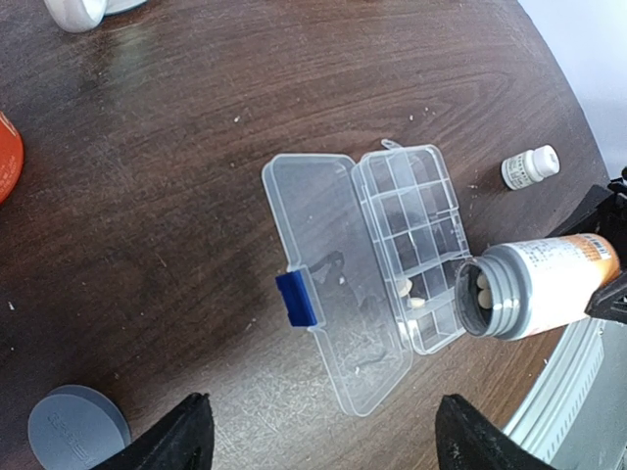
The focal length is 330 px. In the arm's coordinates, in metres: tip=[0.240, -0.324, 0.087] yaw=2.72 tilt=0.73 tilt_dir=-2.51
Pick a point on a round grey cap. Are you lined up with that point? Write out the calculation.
Round grey cap: at (76, 428)
Spot straight below the gripper: (264, 371)
Gap right in the image ~ -0.095 m
Gap up in the image ~ -0.027 m
Image right, in the arm's axes = (cos(yaw), sin(yaw)) = (cos(2.72), sin(2.72)) = (-0.912, 0.409)
Image up, in the arm's axes = (-sin(yaw), cos(yaw)) = (-0.409, -0.912)
Move = gap right * image right + gap up * image up = -0.095 * (-0.912, 0.409) + (-0.027) * (-0.409, -0.912) = (0.098, -0.014) m
Target = tip + move = (0.240, -0.324) + (0.098, -0.014) = (0.338, -0.338) m
Distance to move = sqrt(0.098**2 + (-0.014)**2) = 0.099 m
Lined up (within 0.02 m)? 0.099 >= 0.02, so no
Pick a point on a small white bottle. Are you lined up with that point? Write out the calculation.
Small white bottle: at (525, 168)
Spot straight below the gripper: (264, 371)
Gap right in the image ~ 0.209 m
Gap up in the image ~ 0.147 m
Image right, in the arm's axes = (cos(yaw), sin(yaw)) = (cos(2.72), sin(2.72)) = (-0.912, 0.409)
Image up, in the arm's axes = (-sin(yaw), cos(yaw)) = (-0.409, -0.912)
Move = gap right * image right + gap up * image up = 0.209 * (-0.912, 0.409) + 0.147 * (-0.409, -0.912) = (-0.251, -0.049) m
Target = tip + move = (0.240, -0.324) + (-0.251, -0.049) = (-0.011, -0.373) m
Distance to move = sqrt((-0.251)**2 + (-0.049)**2) = 0.256 m
Lined up (within 0.02 m)? 0.256 >= 0.02, so no
